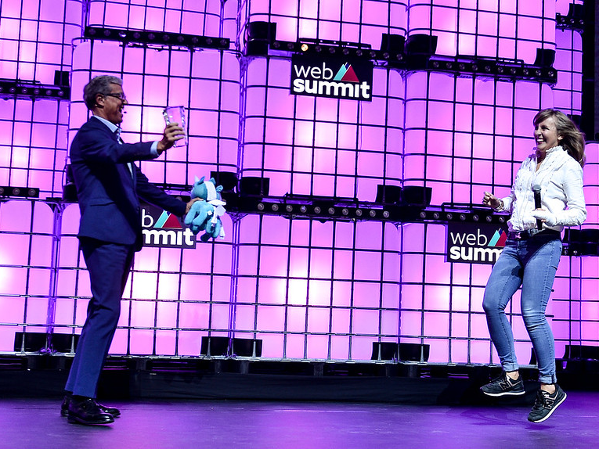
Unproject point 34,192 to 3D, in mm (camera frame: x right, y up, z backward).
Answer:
(-1559, 191, -4533)

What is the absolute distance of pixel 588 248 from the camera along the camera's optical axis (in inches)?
223

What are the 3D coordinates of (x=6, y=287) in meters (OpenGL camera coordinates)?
(-1.68, -0.36, -4.41)

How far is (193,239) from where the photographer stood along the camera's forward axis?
429 cm

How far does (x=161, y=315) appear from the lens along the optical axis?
4.26m

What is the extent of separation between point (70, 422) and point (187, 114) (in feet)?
6.56

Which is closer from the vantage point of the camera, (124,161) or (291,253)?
(124,161)

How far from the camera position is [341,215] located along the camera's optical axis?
4356 mm

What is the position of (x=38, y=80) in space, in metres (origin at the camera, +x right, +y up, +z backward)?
(-1.69, 0.93, -4.99)

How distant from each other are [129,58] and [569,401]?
3.21 metres

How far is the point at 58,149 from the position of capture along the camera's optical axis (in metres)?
5.08

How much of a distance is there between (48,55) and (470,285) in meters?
3.07

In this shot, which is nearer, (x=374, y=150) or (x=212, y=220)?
(x=212, y=220)

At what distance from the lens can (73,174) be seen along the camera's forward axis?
3.24 metres

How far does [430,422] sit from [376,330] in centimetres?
110

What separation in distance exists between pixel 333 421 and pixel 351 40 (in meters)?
2.36

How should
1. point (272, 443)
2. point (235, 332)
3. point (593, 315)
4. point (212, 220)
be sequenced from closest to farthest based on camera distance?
point (272, 443), point (212, 220), point (235, 332), point (593, 315)

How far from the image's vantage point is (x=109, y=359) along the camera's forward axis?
4112mm

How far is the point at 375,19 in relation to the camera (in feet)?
15.4

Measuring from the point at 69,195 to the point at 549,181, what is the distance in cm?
249

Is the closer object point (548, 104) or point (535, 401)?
point (535, 401)

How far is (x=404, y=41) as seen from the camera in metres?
4.72

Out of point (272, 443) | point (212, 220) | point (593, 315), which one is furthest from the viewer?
point (593, 315)
